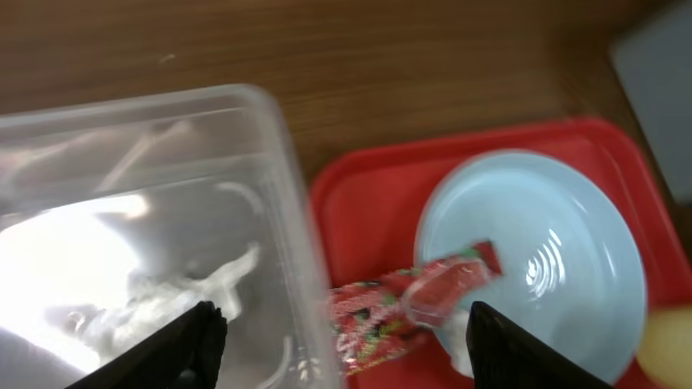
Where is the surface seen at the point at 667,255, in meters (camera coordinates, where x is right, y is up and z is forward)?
(0.270, -0.051, 0.291)

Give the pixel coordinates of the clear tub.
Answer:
(128, 140)

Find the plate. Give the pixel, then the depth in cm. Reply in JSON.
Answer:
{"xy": [540, 248], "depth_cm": 28.5}

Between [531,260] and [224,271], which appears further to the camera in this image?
[531,260]

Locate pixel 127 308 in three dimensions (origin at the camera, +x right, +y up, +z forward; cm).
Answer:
(-13.4, -7.0, 21.3)

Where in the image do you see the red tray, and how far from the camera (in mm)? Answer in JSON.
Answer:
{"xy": [356, 194], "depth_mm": 275}

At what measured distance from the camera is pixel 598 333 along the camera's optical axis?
0.27m

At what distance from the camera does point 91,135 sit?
176 mm

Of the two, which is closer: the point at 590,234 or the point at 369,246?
the point at 369,246

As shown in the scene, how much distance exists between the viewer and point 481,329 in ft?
0.28

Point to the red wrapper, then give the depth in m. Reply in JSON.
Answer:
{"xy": [416, 302], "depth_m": 0.228}

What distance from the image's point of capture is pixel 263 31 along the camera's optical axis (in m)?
0.30

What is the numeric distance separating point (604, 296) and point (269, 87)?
0.32 metres

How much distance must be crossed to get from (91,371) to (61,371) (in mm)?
19

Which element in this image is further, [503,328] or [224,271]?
[224,271]

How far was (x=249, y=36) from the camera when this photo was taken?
297 mm

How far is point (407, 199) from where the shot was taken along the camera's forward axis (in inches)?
11.05

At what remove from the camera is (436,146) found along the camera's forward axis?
0.28 metres

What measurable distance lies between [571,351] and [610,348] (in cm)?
2.8

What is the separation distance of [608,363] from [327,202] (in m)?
0.24

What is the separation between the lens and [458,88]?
313mm
